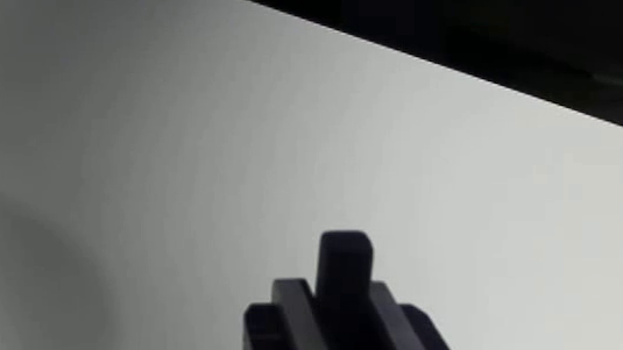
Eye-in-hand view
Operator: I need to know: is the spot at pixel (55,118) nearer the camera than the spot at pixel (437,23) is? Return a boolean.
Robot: True
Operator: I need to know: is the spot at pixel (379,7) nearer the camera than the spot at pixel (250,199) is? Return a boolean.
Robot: False
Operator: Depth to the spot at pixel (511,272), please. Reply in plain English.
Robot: From the viewpoint of this photo, the spot at pixel (511,272) is 14.8 in away.
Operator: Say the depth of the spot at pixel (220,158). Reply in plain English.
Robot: The spot at pixel (220,158) sits 15.9 in from the camera.
